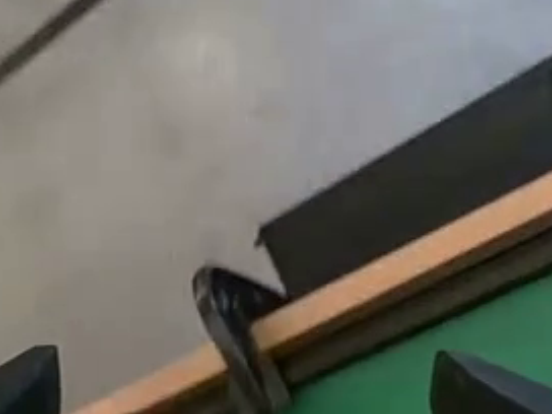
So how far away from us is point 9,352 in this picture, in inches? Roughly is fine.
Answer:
Point 9,352 sits 58 inches from the camera.
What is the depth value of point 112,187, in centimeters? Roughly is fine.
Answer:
The z-distance from the camera to point 112,187 is 148 centimeters.
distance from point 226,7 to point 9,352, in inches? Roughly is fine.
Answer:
Straight-line distance, point 226,7 to point 9,352: 37 inches.
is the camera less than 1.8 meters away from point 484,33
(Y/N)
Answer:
Y
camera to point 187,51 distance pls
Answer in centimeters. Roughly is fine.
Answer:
The distance from the camera to point 187,51 is 150 centimeters.
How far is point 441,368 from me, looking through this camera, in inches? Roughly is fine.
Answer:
Point 441,368 has a depth from the camera of 4 inches.
